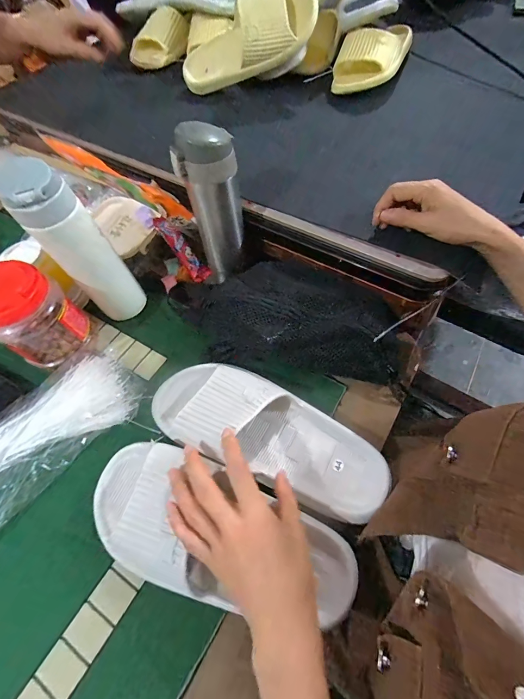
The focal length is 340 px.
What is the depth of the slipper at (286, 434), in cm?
38.3
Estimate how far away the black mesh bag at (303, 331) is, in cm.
48.3
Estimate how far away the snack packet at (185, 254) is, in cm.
53.2
